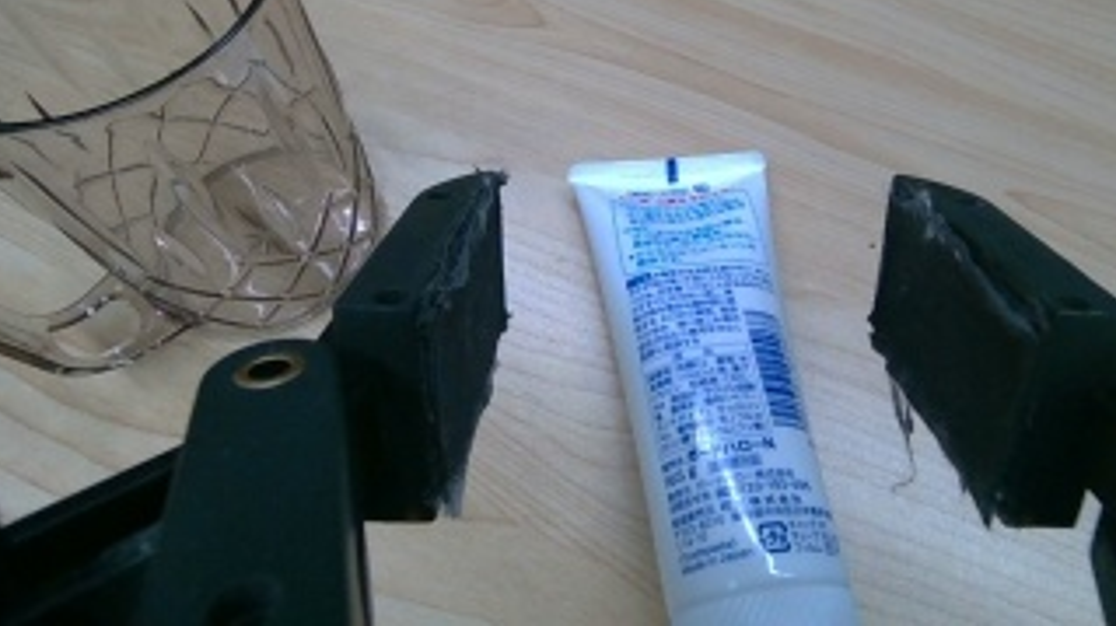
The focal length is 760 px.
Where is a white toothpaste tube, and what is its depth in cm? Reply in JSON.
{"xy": [676, 208], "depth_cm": 22.7}
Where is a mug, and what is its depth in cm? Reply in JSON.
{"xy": [113, 78], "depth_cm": 20.7}
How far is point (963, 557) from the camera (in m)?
0.19
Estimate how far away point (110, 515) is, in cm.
6.4
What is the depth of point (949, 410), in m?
0.09
